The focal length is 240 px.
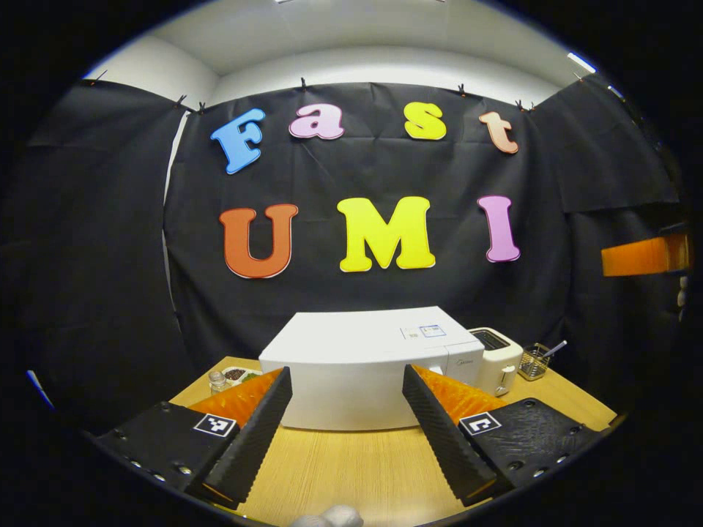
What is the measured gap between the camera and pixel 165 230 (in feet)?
2.34

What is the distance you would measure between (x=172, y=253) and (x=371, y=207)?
31.78 inches

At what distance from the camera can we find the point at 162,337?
65.0 centimetres

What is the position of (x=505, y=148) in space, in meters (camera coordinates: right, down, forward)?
(0.699, -0.594, 0.768)

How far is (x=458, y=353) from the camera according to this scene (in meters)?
0.34

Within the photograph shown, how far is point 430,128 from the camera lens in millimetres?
804

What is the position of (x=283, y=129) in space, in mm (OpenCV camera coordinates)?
(-280, -633, 797)

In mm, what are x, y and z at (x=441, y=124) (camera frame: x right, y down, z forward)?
(394, -698, 802)

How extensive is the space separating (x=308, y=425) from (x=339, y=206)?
76.2 centimetres

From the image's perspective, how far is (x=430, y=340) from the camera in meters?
0.38

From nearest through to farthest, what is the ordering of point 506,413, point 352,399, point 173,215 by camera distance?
1. point 506,413
2. point 352,399
3. point 173,215

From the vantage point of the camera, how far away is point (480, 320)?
2.607ft

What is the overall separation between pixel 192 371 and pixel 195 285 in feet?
1.46

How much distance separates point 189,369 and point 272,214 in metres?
0.83

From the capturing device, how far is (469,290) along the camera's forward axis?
80.0 cm

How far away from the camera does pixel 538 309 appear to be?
29.75 inches

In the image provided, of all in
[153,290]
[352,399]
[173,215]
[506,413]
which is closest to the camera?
[506,413]

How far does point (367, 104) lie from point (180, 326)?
1.34 m

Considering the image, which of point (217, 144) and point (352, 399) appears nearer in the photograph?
point (352, 399)

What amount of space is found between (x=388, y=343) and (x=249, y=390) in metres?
0.32

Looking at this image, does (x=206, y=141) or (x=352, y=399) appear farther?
(x=206, y=141)

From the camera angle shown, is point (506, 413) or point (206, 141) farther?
point (206, 141)

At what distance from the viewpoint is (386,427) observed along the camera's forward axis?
0.37 metres
